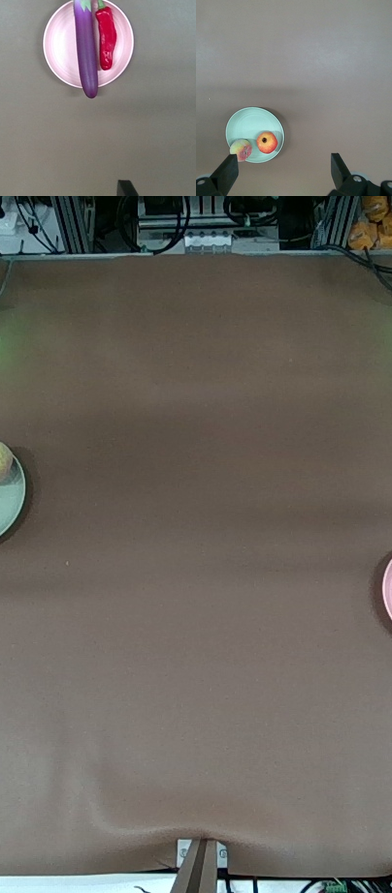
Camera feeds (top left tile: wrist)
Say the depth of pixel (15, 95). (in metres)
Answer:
0.60 metres
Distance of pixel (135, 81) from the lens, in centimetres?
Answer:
64 centimetres
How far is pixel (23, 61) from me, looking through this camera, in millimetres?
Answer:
587 millimetres
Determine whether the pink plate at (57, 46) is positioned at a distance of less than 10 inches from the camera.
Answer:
no
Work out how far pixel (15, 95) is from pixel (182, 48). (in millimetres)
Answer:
405 millimetres
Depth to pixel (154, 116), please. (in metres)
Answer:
0.67 metres
